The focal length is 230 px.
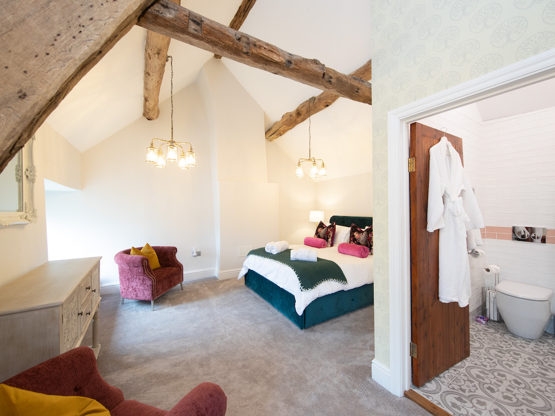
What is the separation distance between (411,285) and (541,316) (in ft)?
5.44

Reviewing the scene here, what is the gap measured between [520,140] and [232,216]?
398cm

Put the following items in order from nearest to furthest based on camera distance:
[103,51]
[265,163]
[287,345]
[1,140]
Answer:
[1,140] < [103,51] < [287,345] < [265,163]

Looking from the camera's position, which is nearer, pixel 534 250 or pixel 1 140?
pixel 1 140

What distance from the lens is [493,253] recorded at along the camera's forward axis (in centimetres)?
271

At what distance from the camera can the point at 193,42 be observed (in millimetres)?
1699

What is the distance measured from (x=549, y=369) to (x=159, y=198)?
4.99 metres

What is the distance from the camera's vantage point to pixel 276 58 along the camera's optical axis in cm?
204

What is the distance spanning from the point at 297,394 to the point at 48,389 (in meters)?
1.44

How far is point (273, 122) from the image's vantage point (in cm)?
487

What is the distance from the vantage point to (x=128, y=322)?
8.76 feet

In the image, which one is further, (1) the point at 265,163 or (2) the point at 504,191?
(1) the point at 265,163

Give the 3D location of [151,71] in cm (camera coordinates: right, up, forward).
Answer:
(-145, 157, 257)

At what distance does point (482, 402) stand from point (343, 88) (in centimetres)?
286

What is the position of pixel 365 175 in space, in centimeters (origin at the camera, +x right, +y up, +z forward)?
(170, 64, 446)

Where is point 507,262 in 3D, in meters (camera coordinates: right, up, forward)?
(2.59, -0.61, 2.61)

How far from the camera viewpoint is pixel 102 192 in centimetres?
355

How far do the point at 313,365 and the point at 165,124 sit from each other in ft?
13.9

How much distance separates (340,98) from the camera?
11.1ft

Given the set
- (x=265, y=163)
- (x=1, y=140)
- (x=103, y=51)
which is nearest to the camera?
(x=1, y=140)

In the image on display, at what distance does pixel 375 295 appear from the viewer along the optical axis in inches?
69.5

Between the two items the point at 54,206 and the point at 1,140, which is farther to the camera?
the point at 54,206

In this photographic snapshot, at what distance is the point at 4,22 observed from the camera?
68cm
